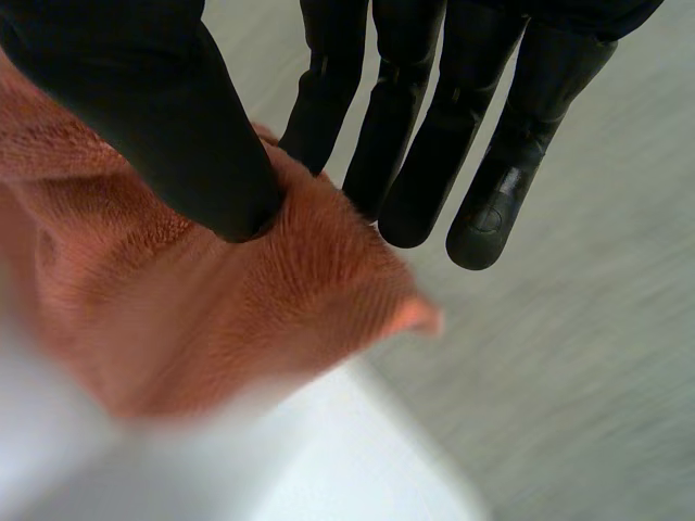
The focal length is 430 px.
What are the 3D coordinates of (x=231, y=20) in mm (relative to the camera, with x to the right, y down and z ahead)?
(-162, -345, 617)

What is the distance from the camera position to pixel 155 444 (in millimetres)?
298

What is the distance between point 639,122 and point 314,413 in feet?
1.595

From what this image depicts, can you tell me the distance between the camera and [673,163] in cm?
47.4

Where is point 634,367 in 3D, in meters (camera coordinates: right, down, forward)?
(0.351, 0.133, 0.511)

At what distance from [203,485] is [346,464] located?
175 millimetres

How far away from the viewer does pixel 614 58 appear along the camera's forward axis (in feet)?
1.575

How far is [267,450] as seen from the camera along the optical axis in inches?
14.52

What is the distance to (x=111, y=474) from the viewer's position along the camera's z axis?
263 mm

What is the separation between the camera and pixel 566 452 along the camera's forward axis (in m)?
0.548

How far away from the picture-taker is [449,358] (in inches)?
22.87

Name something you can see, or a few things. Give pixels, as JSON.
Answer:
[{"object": "towel", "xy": [218, 315]}]

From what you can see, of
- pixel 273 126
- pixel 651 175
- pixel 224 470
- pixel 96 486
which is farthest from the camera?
pixel 273 126

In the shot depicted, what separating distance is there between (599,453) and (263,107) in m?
0.645

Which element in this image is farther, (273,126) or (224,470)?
(273,126)

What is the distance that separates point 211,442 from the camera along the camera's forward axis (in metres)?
0.333

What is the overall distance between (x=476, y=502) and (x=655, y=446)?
233 millimetres

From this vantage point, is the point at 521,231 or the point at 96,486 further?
the point at 521,231
